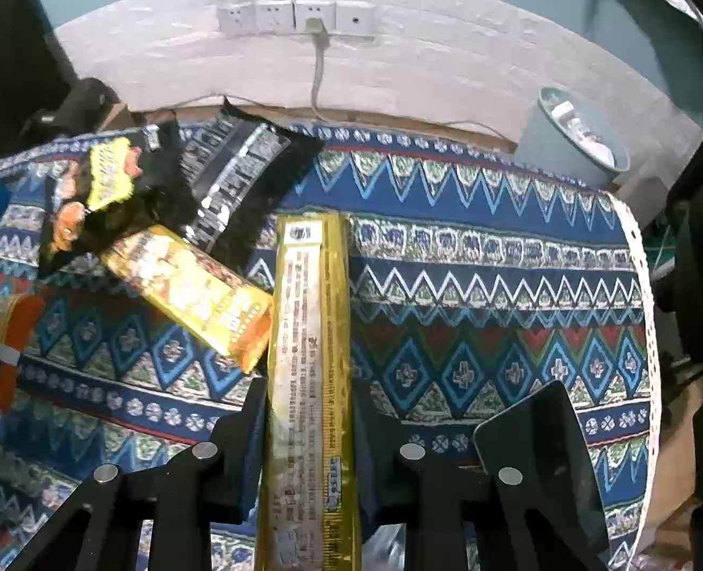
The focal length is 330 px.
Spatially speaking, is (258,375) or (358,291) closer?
(258,375)

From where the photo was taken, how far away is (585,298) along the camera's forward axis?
0.200 metres

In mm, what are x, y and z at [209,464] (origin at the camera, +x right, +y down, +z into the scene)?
(-33, 43, 66)

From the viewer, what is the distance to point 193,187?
0.183m

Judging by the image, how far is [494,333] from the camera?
19.8 cm

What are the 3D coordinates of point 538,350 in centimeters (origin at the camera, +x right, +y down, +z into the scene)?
(12.7, 4.1, 19.4)

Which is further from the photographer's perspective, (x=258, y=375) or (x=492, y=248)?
(x=492, y=248)

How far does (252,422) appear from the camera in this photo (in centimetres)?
8.6

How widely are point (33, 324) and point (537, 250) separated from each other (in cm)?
38.1

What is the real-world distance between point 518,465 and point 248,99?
0.905 metres

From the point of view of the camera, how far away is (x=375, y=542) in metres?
0.140

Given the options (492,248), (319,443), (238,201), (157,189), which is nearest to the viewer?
(319,443)

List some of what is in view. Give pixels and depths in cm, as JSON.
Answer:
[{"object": "long gold packet", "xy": [309, 362], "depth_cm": 11.6}]

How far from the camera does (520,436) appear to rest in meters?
0.164

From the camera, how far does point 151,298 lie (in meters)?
0.162

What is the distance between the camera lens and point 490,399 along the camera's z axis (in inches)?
7.17

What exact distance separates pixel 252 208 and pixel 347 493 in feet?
0.555

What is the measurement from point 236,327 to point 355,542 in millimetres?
119
